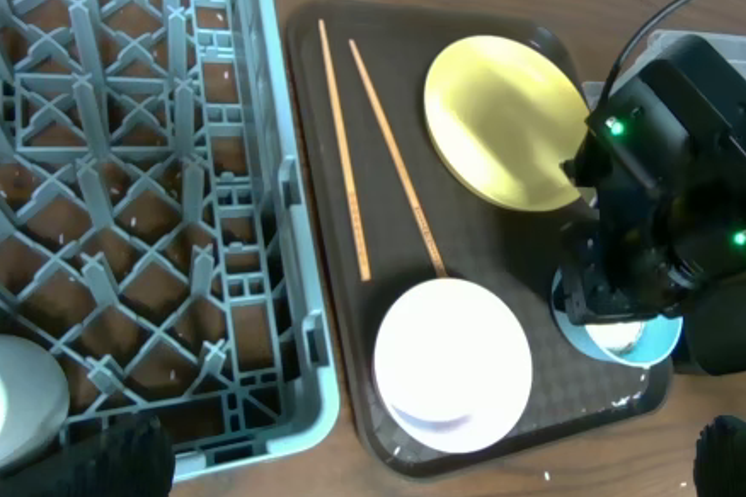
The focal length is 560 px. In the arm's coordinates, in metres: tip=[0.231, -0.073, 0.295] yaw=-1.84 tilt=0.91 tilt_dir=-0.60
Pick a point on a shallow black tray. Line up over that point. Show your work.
Shallow black tray: at (496, 242)
Where the gripper would land: (258, 465)
Error right in the picture ≈ 0.194 m
Error up in the picture ≈ 0.188 m
Picture right, in the arm's axes = (cos(yaw), sin(yaw)) = (cos(-1.84), sin(-1.84)) = (-0.266, -0.964)
Picture up, in the arm's axes = (-sin(yaw), cos(yaw)) = (0.964, -0.266)
Move = error right · picture right + error up · picture up = 0.194 · (-0.266, -0.964) + 0.188 · (0.964, -0.266) = (0.130, -0.237) m
New position = tip + move = (0.231, -0.073) + (0.130, -0.237) = (0.361, -0.310) m
Length of the move = √(0.130² + (-0.237)²) = 0.270 m
Lined up already (within 0.02 m)? 0.270 ≥ 0.02, so no
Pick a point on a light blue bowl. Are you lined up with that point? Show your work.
Light blue bowl: at (658, 339)
Where the gripper would land: (258, 465)
Error right in the picture ≈ 0.329 m
Error up in the picture ≈ 0.107 m
Picture right, in the arm's axes = (cos(yaw), sin(yaw)) = (cos(-1.84), sin(-1.84)) = (-0.266, -0.964)
Picture up, in the arm's axes = (-sin(yaw), cos(yaw)) = (0.964, -0.266)
Move = error right · picture right + error up · picture up = 0.329 · (-0.266, -0.964) + 0.107 · (0.964, -0.266) = (0.016, -0.346) m
New position = tip + move = (0.231, -0.073) + (0.016, -0.346) = (0.247, -0.419) m
Length of the move = √(0.016² + (-0.346)²) = 0.346 m
Lined up (within 0.02 m)? 0.346 ≥ 0.02, so no
